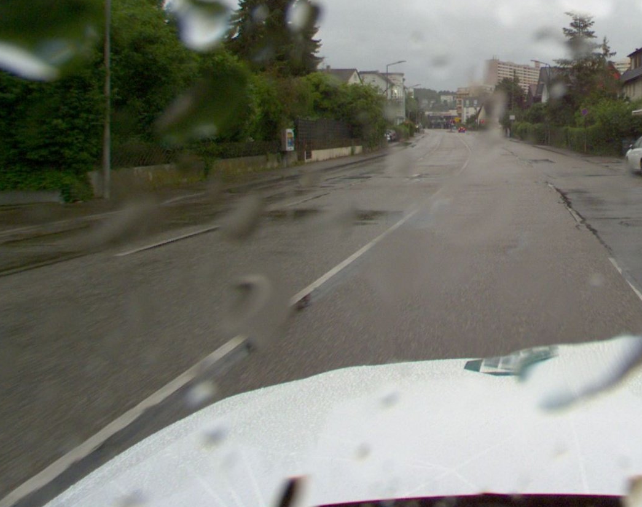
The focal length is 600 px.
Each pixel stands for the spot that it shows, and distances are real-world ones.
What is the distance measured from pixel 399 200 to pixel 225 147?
11535 millimetres

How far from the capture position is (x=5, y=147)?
16.5m

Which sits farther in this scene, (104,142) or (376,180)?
(376,180)

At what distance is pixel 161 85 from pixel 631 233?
46.5ft

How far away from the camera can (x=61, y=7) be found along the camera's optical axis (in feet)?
56.5

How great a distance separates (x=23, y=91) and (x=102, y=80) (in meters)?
1.64

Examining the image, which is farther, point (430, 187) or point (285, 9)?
point (285, 9)

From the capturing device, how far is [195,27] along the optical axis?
22734mm

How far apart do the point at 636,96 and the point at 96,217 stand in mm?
40483

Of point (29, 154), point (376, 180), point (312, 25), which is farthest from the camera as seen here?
point (312, 25)

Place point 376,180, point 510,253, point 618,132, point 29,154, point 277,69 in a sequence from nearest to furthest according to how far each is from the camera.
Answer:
point 510,253
point 29,154
point 376,180
point 277,69
point 618,132

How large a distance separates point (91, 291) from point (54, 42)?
10.6 metres

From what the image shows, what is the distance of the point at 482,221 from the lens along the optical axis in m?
10.3

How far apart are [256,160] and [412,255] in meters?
19.8

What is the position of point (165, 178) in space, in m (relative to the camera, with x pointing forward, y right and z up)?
(20.34, -4.41, 2.36)

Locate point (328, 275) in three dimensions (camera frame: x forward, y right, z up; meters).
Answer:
(7.09, 0.15, -0.23)

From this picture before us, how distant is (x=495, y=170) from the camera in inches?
938

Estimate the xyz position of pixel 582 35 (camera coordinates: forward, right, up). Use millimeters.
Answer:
(49803, 24012, 19651)

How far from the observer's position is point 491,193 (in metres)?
15.0

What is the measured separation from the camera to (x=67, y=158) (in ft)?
53.8

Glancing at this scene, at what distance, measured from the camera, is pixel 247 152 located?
26150 mm

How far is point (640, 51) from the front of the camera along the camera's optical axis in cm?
4122

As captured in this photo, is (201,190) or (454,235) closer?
(454,235)
